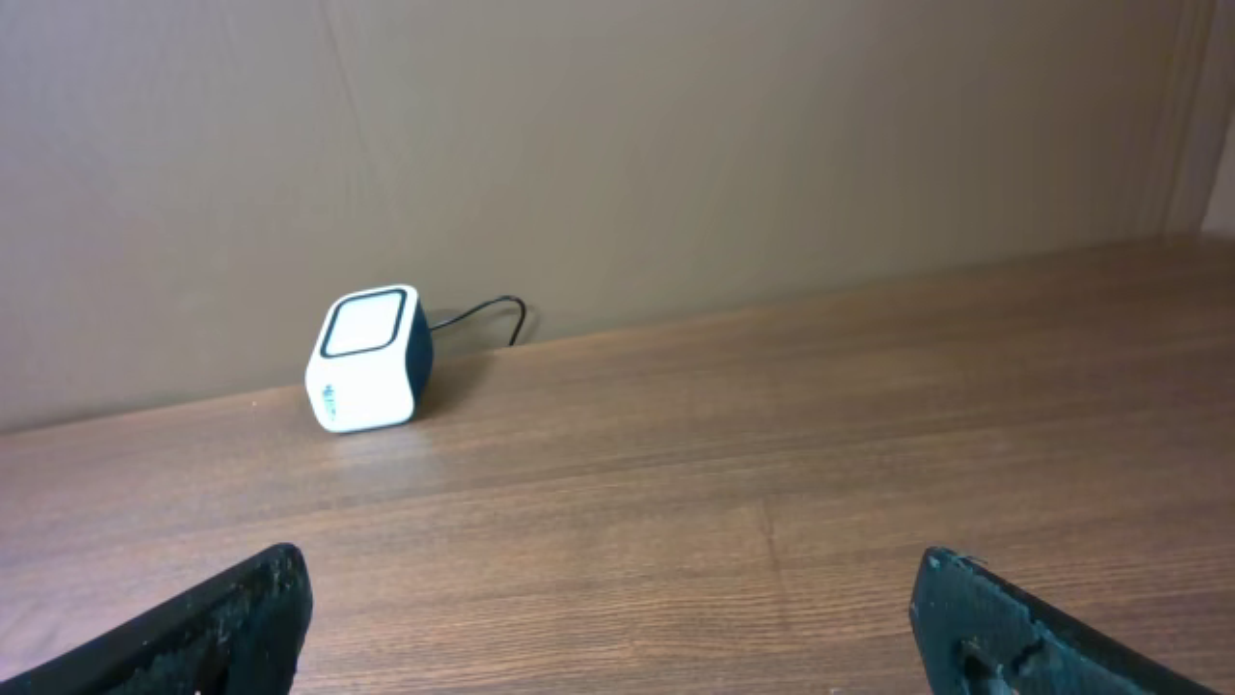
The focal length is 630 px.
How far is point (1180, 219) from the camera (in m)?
0.594
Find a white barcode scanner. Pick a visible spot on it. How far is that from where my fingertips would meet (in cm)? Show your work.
Where the fingertips would meet: pixel (610, 575), depth ≈ 9.5 cm
White barcode scanner: pixel (371, 363), depth ≈ 52.2 cm
Ahead = object depth − fingertip depth = 52.2 − 9.5 = 42.7 cm
Right of the fingertips ≈ -20.0 cm
Down from the fingertips ≈ -1.9 cm
Straight-line distance = √(ahead² + right² + down²) = √(42.7² + (-20.0)² + (-1.9)²) = 47.2 cm
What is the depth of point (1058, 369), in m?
0.436
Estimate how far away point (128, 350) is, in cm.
67.2
